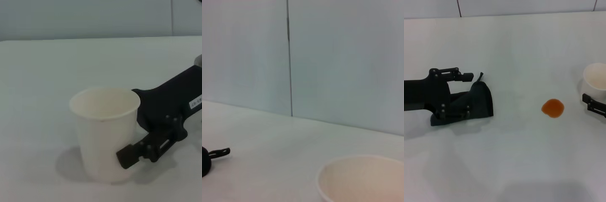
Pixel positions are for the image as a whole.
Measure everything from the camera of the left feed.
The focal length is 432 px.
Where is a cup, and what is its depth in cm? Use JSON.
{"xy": [105, 131], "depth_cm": 41.8}
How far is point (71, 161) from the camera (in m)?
0.497
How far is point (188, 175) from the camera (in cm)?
45.4
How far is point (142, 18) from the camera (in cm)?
86.8
